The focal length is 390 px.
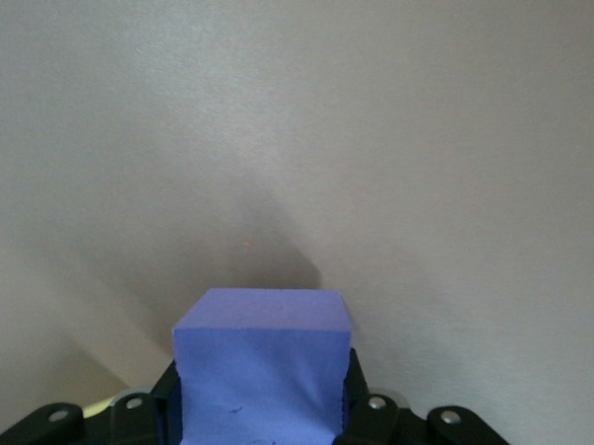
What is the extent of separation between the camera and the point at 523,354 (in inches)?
7.93

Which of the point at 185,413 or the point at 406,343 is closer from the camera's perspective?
the point at 185,413

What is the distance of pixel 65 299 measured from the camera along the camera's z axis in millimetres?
194

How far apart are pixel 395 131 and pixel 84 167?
15.3 cm

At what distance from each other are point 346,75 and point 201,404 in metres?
0.157

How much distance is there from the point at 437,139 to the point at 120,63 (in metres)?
0.158

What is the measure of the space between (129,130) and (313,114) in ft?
0.294

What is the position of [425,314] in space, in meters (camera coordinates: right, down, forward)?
(0.065, 0.047, 0.199)

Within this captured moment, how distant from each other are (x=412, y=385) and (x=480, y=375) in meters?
0.036

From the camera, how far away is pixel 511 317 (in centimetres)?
20.0

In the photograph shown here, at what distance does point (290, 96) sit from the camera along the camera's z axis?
7.55 inches

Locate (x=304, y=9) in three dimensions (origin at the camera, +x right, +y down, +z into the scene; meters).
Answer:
(0.003, -0.102, 0.190)

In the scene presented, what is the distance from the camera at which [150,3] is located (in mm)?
188

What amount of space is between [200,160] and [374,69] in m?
0.095

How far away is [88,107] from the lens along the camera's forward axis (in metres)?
0.190

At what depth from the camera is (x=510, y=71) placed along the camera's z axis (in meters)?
0.194

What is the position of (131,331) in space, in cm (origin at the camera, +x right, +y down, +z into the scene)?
(-8.4, 5.5, 19.6)

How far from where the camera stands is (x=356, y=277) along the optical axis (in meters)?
0.197

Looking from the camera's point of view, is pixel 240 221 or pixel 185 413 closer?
pixel 185 413

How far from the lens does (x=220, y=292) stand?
163mm
